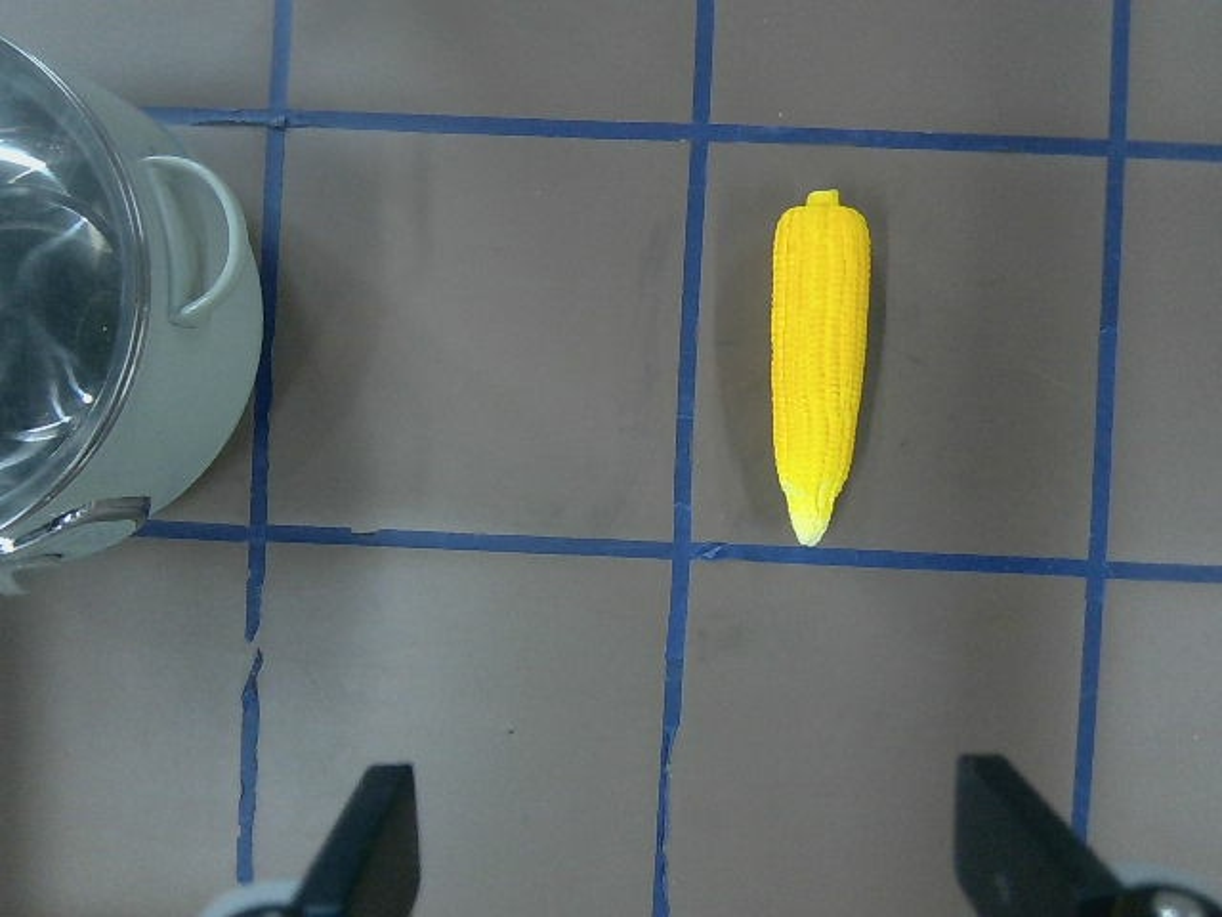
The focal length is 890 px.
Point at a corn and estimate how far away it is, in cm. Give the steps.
Position in the image: (821, 249)
Endpoints: (813, 543), (824, 192)
Size in pixels = √((824 - 813)² + (543 - 192)²) = 351 px
Real size ≈ 18.9 cm
Distance = focal length × real size / size in pixels = 890 × 18.9 / 351 = 47.9 cm
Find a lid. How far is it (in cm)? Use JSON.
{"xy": [73, 281], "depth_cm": 47.4}
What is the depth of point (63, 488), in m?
0.387
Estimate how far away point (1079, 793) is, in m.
0.513
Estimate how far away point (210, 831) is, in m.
0.523
